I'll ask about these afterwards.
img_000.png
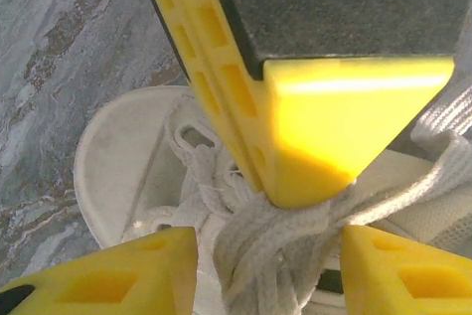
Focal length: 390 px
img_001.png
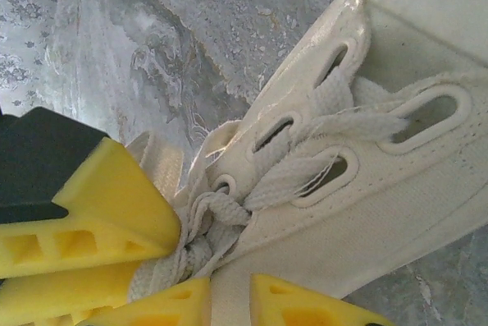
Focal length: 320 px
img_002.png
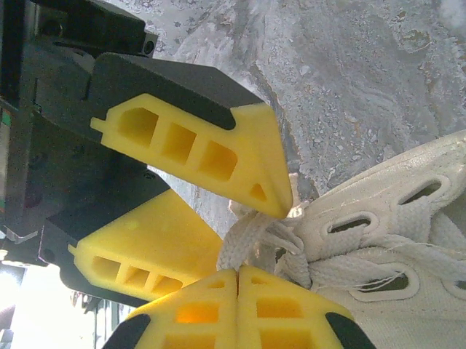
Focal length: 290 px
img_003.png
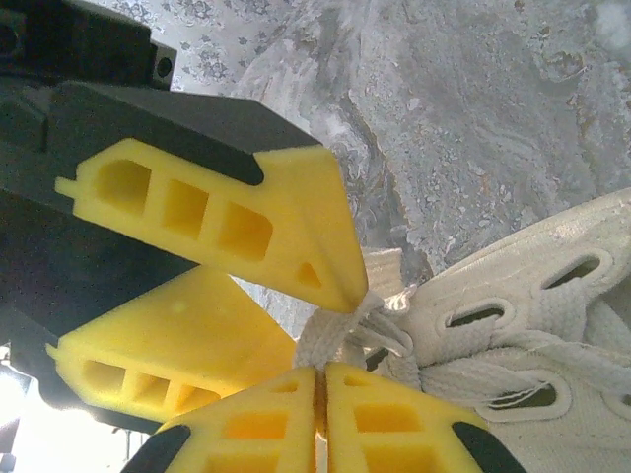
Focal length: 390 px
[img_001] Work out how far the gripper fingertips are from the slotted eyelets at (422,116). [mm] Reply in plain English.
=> The Euclidean distance from the gripper fingertips to the slotted eyelets at (422,116) is 73 mm.
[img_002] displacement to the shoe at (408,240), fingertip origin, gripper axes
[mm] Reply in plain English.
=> I can touch the shoe at (408,240) with my fingertips by moving 62 mm to the right, 7 mm up and 13 mm forward.
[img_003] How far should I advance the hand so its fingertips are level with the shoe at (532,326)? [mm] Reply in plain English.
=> For the fingertips to be even with the shoe at (532,326), the arm must advance 19 mm.
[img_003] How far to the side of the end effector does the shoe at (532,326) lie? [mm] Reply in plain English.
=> The arm's lateral step to align the jaws with the shoe at (532,326) is 61 mm to the right.
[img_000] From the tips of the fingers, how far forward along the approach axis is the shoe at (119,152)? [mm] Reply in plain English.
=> Projected onto the approach axis, the distance from the fingertips to the shoe at (119,152) comes to 71 mm.
